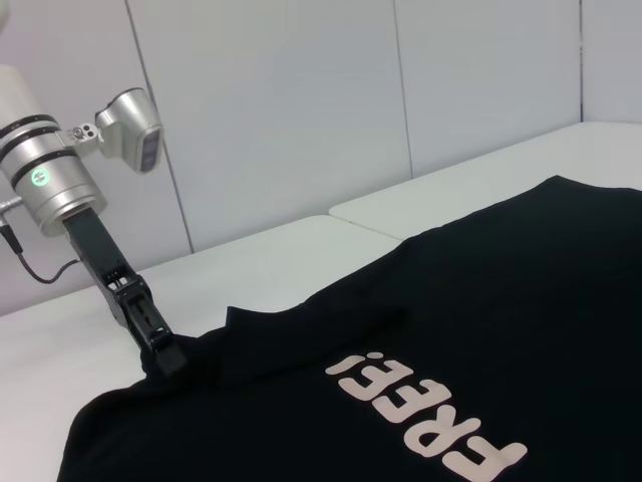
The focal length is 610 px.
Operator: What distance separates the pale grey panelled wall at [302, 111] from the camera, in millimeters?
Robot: About 868 millimeters
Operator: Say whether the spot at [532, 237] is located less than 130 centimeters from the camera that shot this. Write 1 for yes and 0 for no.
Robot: 1
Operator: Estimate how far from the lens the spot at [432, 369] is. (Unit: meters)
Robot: About 0.46 meters
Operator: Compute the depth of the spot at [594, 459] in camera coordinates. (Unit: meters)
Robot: About 0.35 meters
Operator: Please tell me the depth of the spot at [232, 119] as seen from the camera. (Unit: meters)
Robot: About 0.82 meters
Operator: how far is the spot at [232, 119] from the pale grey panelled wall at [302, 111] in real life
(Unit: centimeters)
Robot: About 11 centimeters
